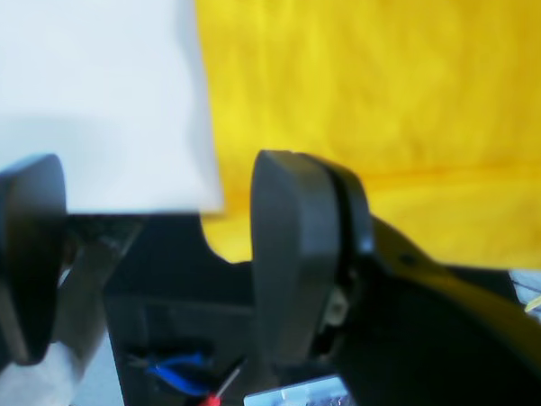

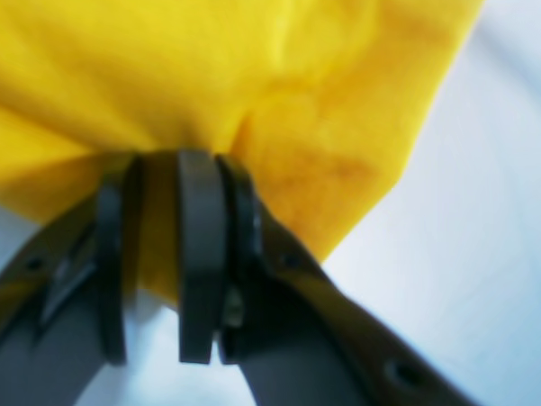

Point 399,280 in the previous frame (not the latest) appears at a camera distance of 0.08 m.
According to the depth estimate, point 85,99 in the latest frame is 0.11 m from the camera.
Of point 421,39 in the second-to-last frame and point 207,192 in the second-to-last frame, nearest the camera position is point 421,39 in the second-to-last frame.
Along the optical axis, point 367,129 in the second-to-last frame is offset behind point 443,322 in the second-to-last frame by 0.09 m.
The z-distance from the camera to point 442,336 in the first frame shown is 0.08 m.
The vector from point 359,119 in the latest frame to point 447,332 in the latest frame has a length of 0.07 m.
